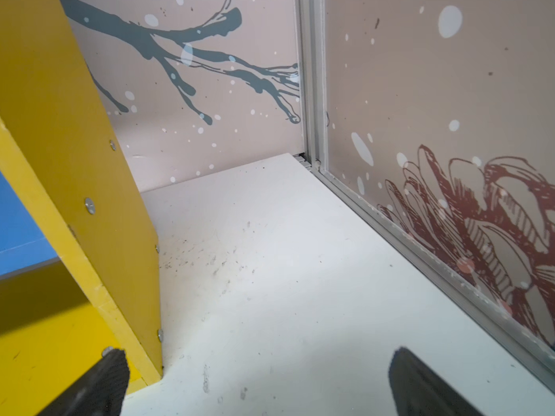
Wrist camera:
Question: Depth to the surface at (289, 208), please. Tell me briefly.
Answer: 39.0 cm from the camera.

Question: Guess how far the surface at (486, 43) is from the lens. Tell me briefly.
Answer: Somewhere near 22.1 cm.

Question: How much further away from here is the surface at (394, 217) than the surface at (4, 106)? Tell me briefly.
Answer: Roughly 28.9 cm.

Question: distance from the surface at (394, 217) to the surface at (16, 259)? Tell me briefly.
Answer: It comes to 40.5 cm.

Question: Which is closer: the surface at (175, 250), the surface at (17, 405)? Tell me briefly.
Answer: Should be the surface at (17, 405).

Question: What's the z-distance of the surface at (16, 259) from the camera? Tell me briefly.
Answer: About 12.9 cm from the camera.

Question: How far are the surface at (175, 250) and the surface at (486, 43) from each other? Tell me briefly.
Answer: Approximately 36.4 cm.

